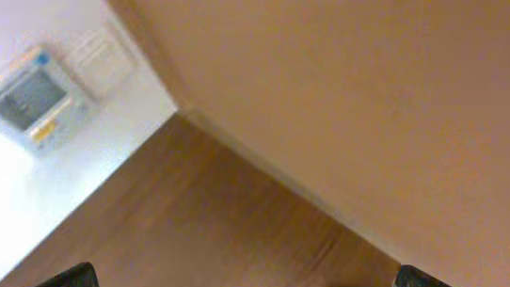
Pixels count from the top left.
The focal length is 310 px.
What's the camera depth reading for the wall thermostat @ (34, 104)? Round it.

43 cm

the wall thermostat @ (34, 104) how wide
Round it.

13 cm

